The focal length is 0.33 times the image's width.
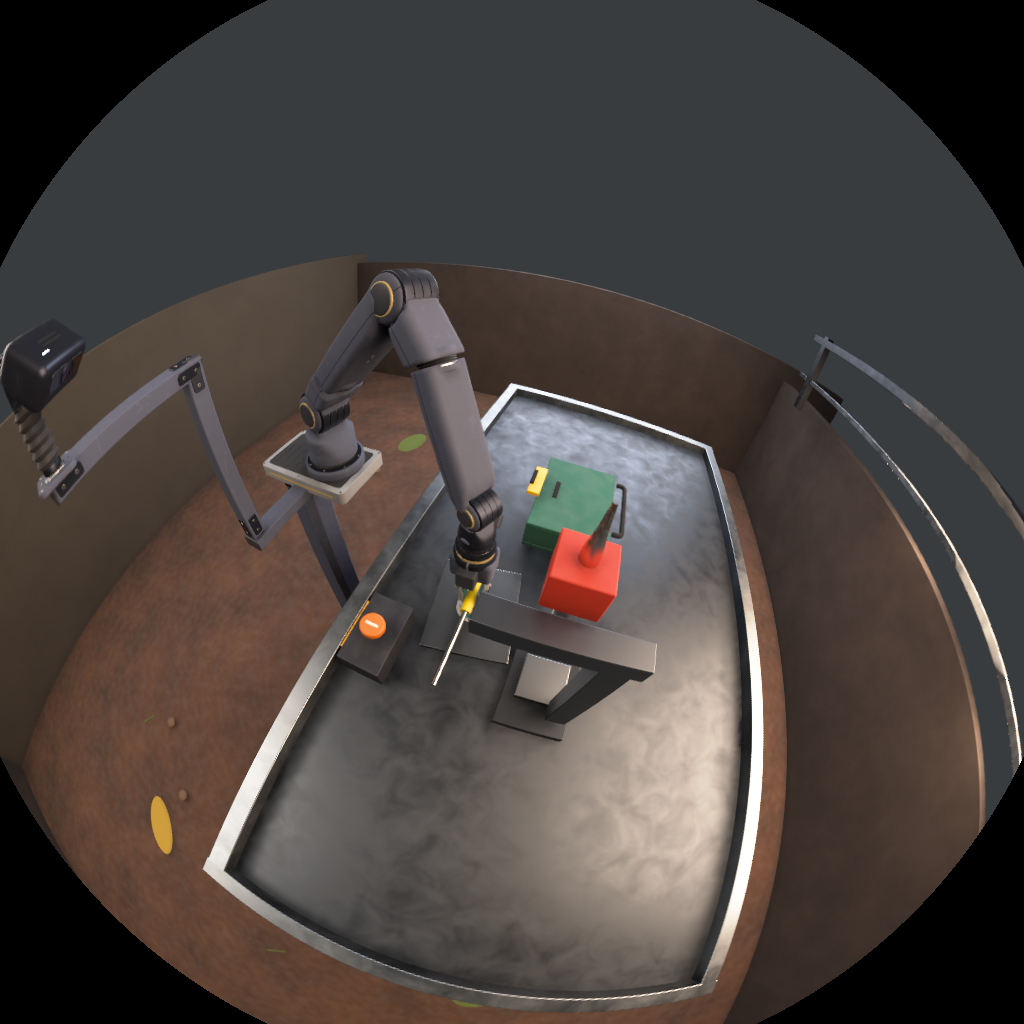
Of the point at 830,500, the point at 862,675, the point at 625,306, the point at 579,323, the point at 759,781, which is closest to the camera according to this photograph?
the point at 759,781

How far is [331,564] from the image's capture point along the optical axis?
2.994ft

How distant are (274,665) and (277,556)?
636mm

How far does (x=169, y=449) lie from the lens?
4.653 ft

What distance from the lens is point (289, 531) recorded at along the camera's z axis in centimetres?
169.1

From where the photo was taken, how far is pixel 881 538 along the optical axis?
951 mm

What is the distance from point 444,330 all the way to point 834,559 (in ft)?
7.001

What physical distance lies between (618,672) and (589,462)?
0.822 metres

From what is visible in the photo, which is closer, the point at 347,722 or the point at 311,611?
the point at 347,722

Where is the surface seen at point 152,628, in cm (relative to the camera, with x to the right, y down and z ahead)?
(-195.9, 63.5, 103.6)

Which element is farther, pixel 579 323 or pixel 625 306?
pixel 579 323

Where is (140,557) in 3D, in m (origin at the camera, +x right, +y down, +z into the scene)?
(-2.454, 0.301, 1.277)

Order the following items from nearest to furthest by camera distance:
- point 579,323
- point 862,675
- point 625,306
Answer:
point 862,675 < point 625,306 < point 579,323

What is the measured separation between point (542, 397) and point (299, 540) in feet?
4.903

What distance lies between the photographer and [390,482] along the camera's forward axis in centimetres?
209.2

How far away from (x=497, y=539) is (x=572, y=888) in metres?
0.712

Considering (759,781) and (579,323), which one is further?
(579,323)

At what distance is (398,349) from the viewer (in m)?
0.349

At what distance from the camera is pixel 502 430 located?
3.601ft

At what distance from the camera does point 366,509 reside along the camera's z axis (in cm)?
190.1

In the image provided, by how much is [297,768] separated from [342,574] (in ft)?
2.191

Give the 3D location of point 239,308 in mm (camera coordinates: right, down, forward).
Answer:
(-1923, -1436, 1561)

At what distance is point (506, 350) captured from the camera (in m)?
2.792
